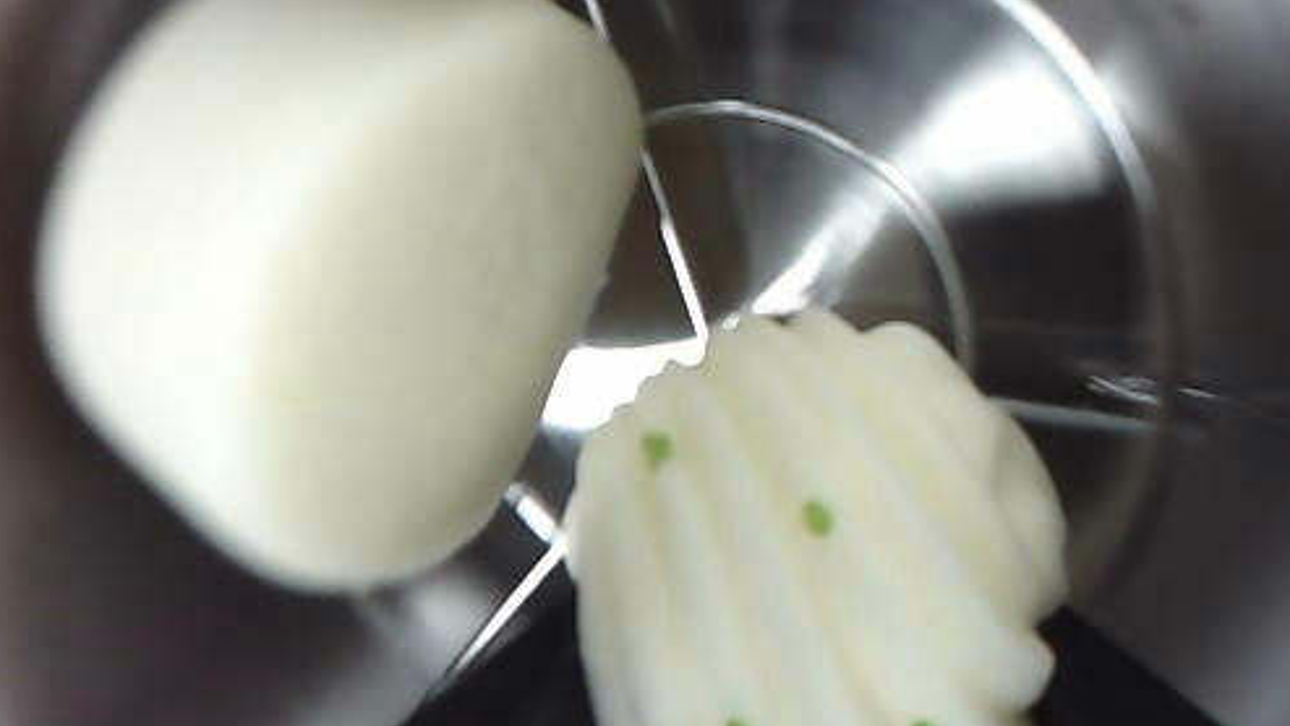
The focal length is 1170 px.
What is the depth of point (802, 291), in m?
0.154
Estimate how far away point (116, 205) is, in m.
0.098
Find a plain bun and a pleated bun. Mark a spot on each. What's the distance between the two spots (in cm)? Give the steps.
Plain bun: pixel (325, 244), depth ≈ 9.5 cm
Pleated bun: pixel (808, 662), depth ≈ 9.3 cm
Difference in the image plane ≈ 5.1 cm
Depth difference = 9.5 - 9.3 = 0.2 cm
Distance = √(difference in the image plane² + depth difference²) = √(5.1² + 0.2²) = 5.1 cm
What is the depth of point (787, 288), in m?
0.154
